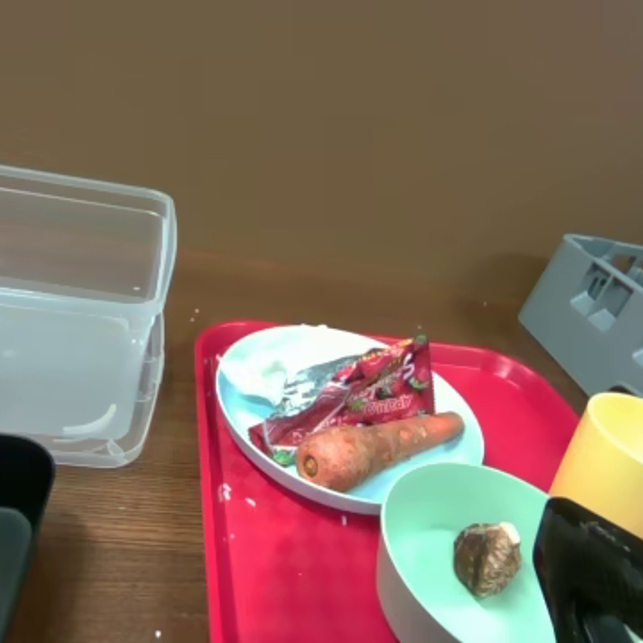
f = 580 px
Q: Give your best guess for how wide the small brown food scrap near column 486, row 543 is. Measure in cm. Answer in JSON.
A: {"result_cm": 3.2}
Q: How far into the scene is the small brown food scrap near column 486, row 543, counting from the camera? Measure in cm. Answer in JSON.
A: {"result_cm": 29.0}
